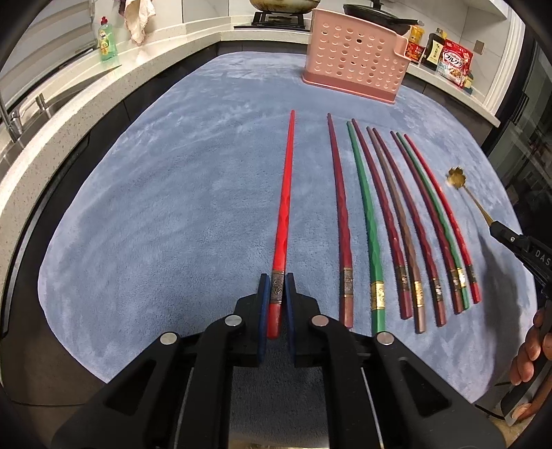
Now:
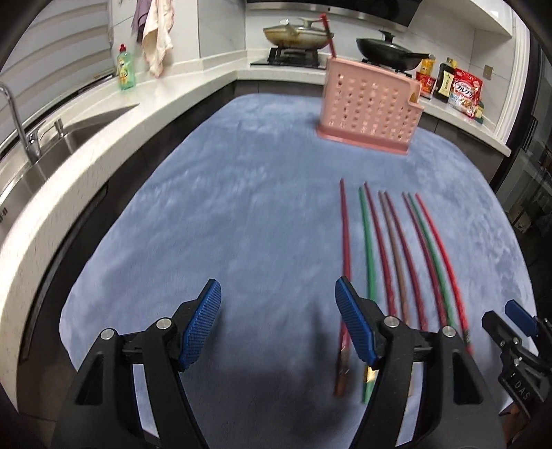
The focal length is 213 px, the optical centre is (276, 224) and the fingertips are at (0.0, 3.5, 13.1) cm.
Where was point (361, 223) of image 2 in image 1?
[351, 151]
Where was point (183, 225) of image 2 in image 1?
[165, 156]
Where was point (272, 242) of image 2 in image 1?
[260, 163]
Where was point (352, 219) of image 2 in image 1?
[342, 147]
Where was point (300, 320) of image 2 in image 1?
[294, 237]
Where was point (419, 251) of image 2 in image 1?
[413, 182]
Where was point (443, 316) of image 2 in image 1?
[445, 247]
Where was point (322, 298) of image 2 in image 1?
[316, 215]
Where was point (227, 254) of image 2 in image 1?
[212, 176]
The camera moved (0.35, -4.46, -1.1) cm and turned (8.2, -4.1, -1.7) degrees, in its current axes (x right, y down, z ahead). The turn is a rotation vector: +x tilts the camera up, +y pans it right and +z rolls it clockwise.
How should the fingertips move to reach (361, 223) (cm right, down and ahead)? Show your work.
Same point in image 1: (351, 151)
Lens distortion: too large to triangulate
Depth ≈ 22.0 cm
Right of the camera ≈ 9.2 cm
Down from the camera ≈ 0.0 cm
From the fingertips = (right, down, depth) − fingertips = (9.2, 0.0, 22.0) − (0.0, 3.5, 13.1) = (9.2, -3.5, 8.9) cm
Is that point where the fingertips would close? no
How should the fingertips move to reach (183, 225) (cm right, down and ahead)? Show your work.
Same point in image 1: (165, 156)
Lens distortion: too large to triangulate
Depth ≈ 20.9 cm
Right of the camera ≈ -9.9 cm
Down from the camera ≈ 0.2 cm
From the fingertips = (right, down, depth) − fingertips = (-9.9, 0.2, 20.9) − (0.0, 3.5, 13.1) = (-9.9, -3.3, 7.8) cm
Is that point where the fingertips would close? no
